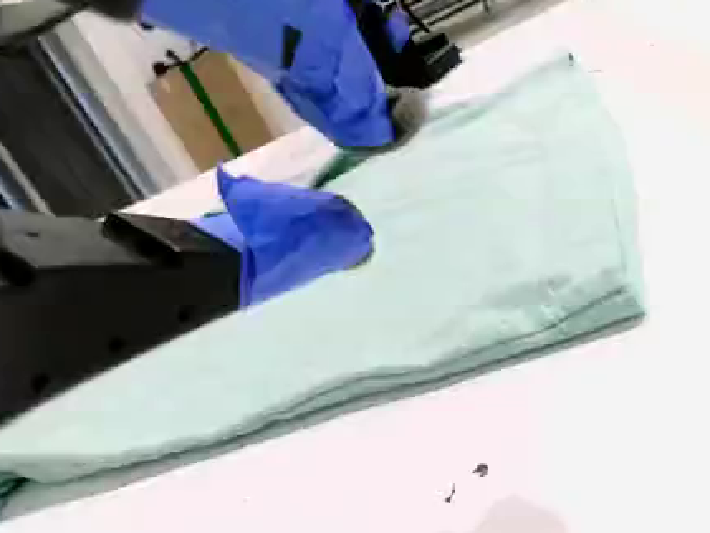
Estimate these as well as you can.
Pixel [290, 412] has a depth from the camera of 15.8 centimeters.
The depth at pixel [535, 500] is 10.1 centimeters.
The depth at pixel [598, 326] is 12.9 centimeters.
Going straight from pixel [290, 412] to pixel [598, 326] covers 7.4 centimeters.
Pixel [318, 474] sits 13.5 centimeters from the camera.
In camera coordinates, pixel [95, 426] has a depth of 20.1 centimeters.
